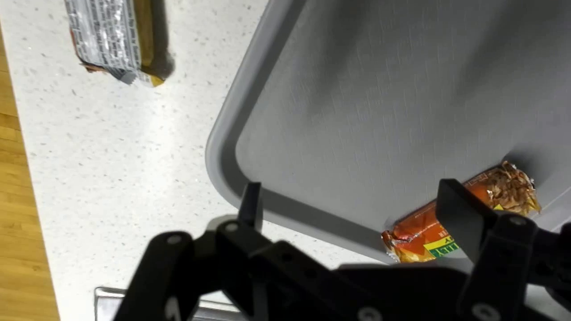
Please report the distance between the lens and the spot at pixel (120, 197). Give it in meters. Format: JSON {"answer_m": 0.282}
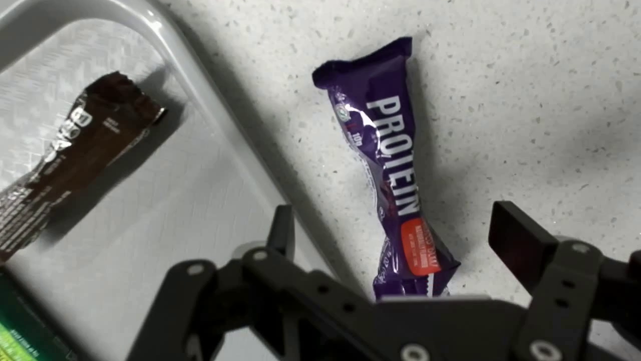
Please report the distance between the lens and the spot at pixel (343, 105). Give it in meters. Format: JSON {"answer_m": 0.176}
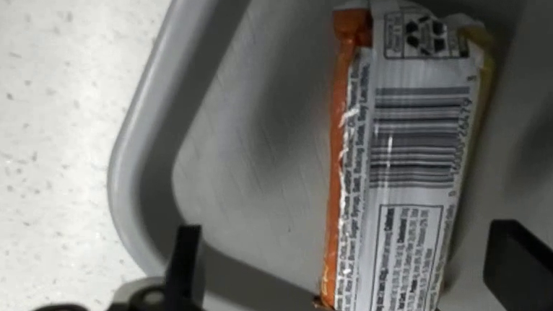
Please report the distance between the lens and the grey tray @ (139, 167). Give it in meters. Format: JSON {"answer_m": 0.177}
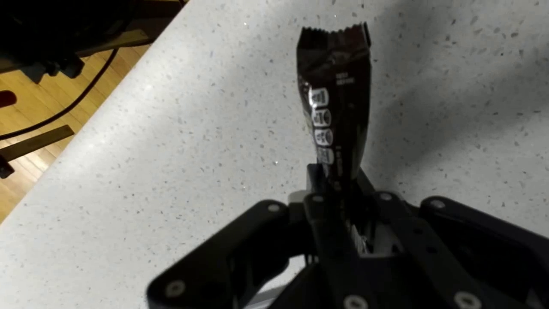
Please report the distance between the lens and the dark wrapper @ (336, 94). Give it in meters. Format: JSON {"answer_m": 0.122}
